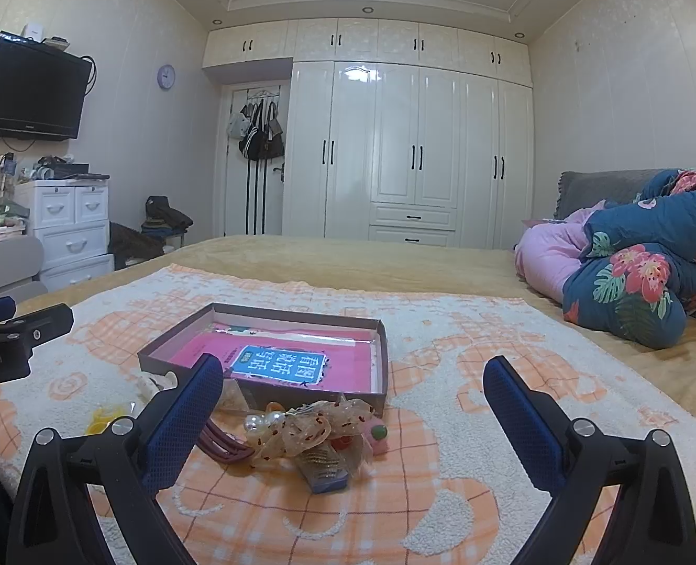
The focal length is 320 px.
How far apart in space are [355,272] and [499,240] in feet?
7.542

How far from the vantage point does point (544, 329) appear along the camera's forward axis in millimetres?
565

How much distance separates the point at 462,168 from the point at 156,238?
8.713 ft

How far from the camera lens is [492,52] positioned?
2.358m

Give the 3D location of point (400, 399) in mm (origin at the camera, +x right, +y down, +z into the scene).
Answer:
(62, 141, 366)

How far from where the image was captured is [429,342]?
51.4 centimetres

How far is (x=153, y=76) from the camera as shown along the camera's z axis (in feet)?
6.112

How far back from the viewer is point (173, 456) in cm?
6.8

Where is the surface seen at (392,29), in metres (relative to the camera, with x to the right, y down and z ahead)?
(0.423, -2.445, 2.376)

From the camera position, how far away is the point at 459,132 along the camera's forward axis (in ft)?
8.549

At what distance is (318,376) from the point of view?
1.348 feet

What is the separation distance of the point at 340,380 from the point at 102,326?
17.13 inches

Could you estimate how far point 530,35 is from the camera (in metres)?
2.087

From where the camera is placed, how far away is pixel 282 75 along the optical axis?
9.501 feet

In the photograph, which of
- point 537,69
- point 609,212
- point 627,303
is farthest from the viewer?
point 537,69

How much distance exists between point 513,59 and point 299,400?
11.716 feet

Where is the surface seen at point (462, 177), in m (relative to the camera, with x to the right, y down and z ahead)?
(1.051, -0.961, 2.705)

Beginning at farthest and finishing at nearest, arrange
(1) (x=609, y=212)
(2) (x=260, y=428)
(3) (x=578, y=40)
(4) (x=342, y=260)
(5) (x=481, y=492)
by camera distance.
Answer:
(3) (x=578, y=40)
(4) (x=342, y=260)
(1) (x=609, y=212)
(2) (x=260, y=428)
(5) (x=481, y=492)

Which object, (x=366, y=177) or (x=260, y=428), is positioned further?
(x=366, y=177)

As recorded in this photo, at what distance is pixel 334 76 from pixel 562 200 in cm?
223.8

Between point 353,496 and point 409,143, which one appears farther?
point 409,143

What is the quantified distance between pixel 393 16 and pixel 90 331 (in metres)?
3.352

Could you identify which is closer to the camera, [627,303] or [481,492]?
[481,492]
